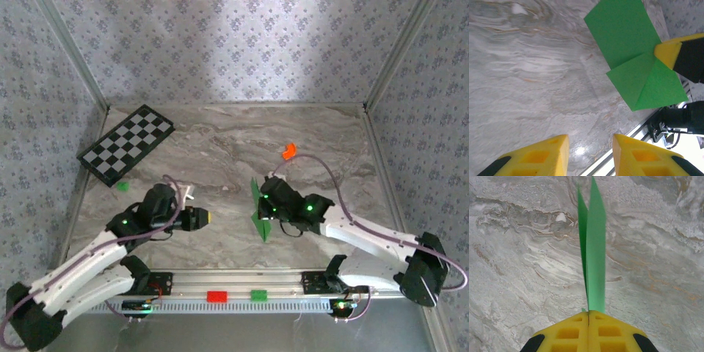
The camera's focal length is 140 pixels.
Question: Can you estimate how far point column 573, row 35 is from the sheet at column 627, row 40 (cm)? Roughly is fine.
Answer: 11

Question: Please compare the sheet at column 627, row 40 and point column 573, row 35 and say which is nearer to the camera.
Answer: sheet at column 627, row 40

Question: Camera distance of point column 629, row 132 (cm)? Roughly is fine.
Answer: 35

Question: What's the camera depth reading for point column 532, row 77 (cm)? Roughly is fine.
Answer: 22

Question: What's the z-distance of point column 484, row 69 from the camera (cm)? Roughly is fine.
Answer: 19

Question: Quick one: point column 612, row 47 nearer the lens than point column 514, row 148? Reply YES or NO.
Answer: NO

Question: How far do you reckon point column 629, row 132 is from point column 532, row 77 (cm)? Roughly is fine.
Answer: 26

Question: distance from camera to point column 503, row 103 (cm)? Roughly is fine.
Answer: 19

